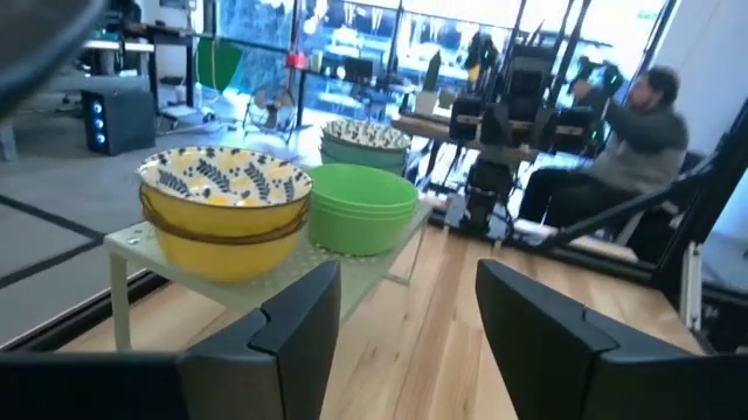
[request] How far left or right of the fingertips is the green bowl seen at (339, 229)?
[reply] left by 45 mm
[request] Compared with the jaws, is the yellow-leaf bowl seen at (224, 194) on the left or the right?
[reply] left
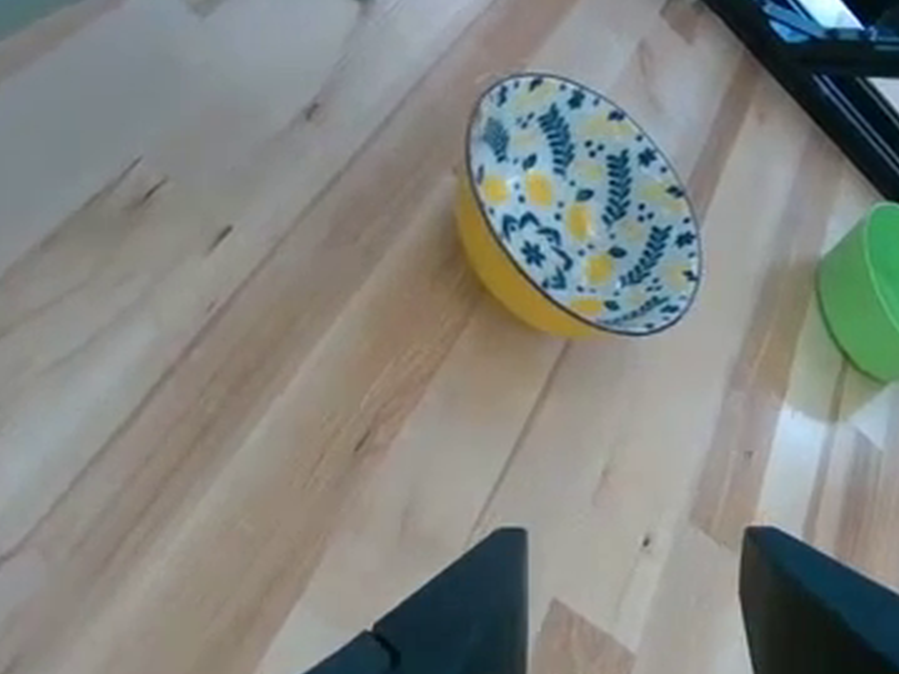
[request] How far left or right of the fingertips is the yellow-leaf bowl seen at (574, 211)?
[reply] left by 7 mm
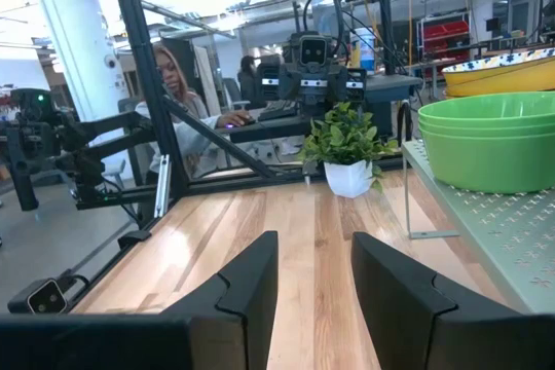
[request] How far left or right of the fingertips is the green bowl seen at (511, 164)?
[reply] right by 146 mm
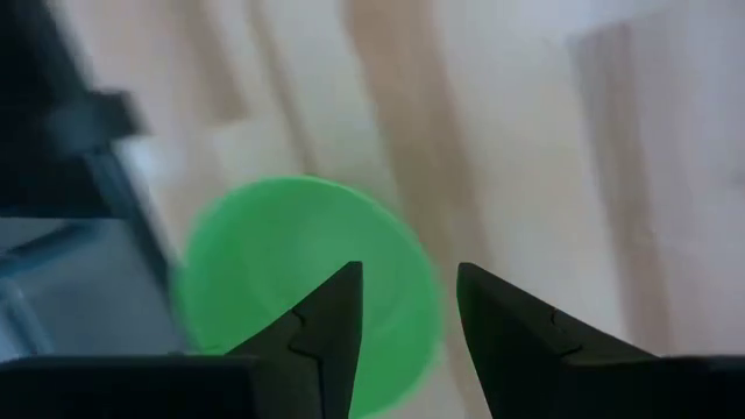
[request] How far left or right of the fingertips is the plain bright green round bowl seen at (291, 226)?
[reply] left by 54 mm
